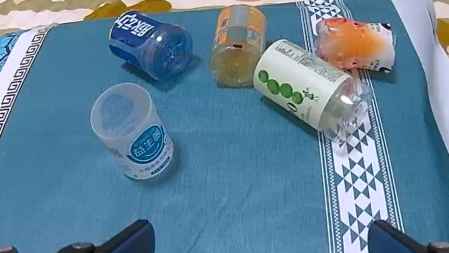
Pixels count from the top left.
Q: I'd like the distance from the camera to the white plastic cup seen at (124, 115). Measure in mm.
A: Approx. 305 millimeters.
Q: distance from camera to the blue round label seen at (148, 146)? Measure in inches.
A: Approx. 11.9 inches.
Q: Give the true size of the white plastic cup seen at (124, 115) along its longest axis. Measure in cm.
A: Approx. 9.2 centimeters.
